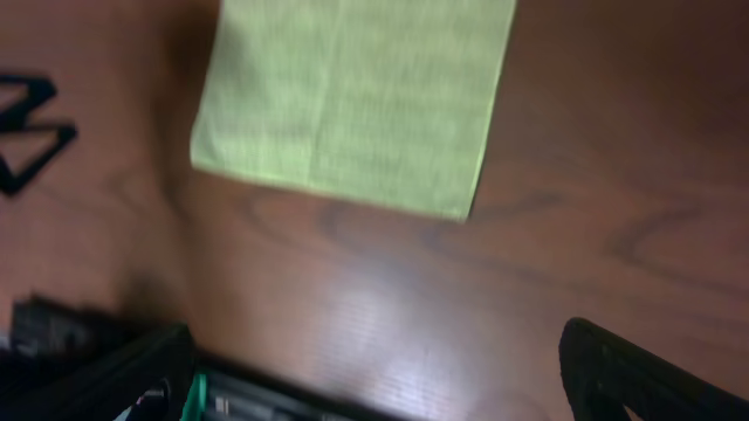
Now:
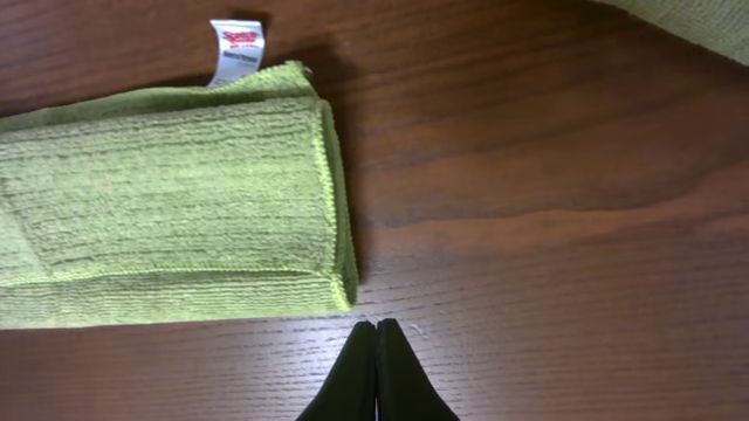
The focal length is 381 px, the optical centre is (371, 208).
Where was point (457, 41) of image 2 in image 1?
out of view
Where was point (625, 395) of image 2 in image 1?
[720, 44]
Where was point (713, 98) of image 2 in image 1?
out of view
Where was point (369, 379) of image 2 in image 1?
on the gripper
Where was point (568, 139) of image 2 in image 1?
out of view
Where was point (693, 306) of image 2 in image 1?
out of view
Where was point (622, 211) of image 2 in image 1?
out of view
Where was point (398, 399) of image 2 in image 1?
on the gripper
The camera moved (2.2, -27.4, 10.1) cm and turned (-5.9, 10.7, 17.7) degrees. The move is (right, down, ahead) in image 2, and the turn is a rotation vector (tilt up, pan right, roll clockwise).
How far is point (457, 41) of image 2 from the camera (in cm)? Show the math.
Same point in image 1: out of view, so can't triangulate
Depth by eye: about 15.4 cm
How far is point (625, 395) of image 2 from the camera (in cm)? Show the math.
Same point in image 1: (720, 44)
Lens distortion: small
Without the rotation = (720, 44) rotated by (5.9, -10.7, -17.7) degrees = (560, -63)
Disparity in y = -63 - 395 = -458 px
Pixels from centre = -63 - 208 = -271 px
Depth = (focal length * move down - pixels from centre * move ahead) / disparity = (381 * (-27.4) - (-271) * 10.1) / (-458) = (-10439.4 - (-2737.1)) / (-458) = -7702.3 / (-458) = 16.8 cm
